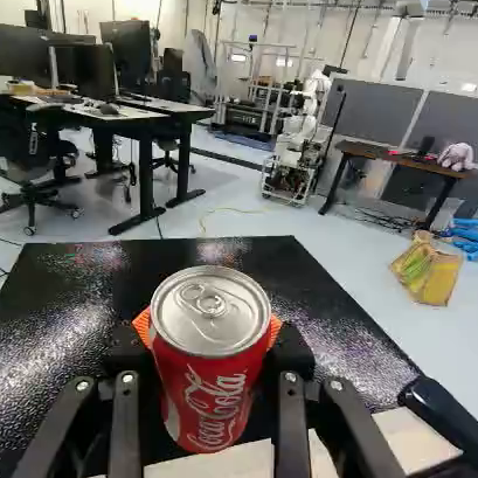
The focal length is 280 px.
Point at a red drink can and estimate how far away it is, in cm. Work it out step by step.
Pixel: (213, 394)
Endpoints: (154, 359), (262, 359)
Apparent size = 262 − 154 = 108 px
True size ≈ 5.0 cm
Depth = focal length × true size / apparent size = 280 × 5.0 / 108 = 13.0 cm
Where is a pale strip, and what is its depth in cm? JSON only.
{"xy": [324, 469], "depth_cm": 22.0}
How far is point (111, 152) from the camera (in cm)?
319.7
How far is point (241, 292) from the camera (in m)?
0.144
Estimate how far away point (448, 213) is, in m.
2.582
